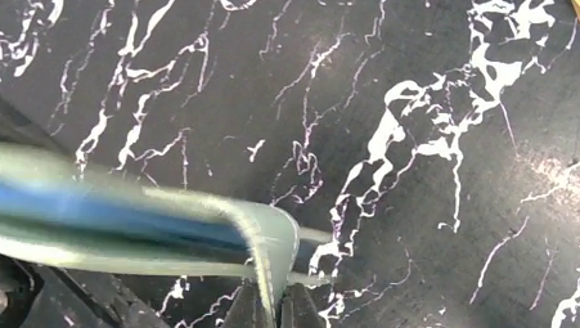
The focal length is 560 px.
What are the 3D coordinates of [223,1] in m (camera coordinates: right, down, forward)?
(-0.046, -0.110, 0.393)

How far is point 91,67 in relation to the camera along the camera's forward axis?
43.4 cm

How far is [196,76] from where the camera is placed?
1.286 feet

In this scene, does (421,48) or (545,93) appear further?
(421,48)

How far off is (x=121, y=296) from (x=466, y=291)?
23.7 centimetres

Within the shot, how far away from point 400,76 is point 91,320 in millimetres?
276

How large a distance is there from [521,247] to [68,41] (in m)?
0.364

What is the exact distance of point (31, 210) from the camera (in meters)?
0.124

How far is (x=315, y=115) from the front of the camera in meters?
0.350

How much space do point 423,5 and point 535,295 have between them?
0.570 ft

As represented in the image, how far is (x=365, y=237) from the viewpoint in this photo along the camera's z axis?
0.323m

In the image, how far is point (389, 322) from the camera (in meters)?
0.309

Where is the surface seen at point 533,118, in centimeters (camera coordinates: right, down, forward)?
(12.8, -2.3, 29.9)

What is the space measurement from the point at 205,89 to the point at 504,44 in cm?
19.1

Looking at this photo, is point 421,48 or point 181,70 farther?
point 181,70

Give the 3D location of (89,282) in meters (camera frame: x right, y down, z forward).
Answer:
(-0.150, 0.089, 0.408)

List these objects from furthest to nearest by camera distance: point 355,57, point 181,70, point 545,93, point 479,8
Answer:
point 181,70 > point 355,57 > point 479,8 > point 545,93

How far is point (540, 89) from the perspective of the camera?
300mm

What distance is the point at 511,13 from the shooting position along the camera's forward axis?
0.313 meters

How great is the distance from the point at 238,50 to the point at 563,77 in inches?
7.82

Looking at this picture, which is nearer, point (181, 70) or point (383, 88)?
point (383, 88)

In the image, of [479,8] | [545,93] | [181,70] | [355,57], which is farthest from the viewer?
[181,70]

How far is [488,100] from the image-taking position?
31.0 centimetres
